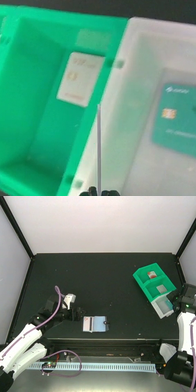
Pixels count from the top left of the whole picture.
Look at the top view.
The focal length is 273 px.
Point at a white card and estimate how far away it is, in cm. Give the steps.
Position in the image: (80, 78)
Endpoints: (71, 103), (88, 54)
Apparent span = sqrt((88 - 71)^2 + (103 - 54)^2) = 52 px
Real span: about 5.6 cm
Distance = focal length * real span / apparent span = 273 * 5.6 / 52 = 29.4 cm
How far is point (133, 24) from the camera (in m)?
0.191
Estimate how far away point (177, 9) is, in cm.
26.2
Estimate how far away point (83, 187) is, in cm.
18.8
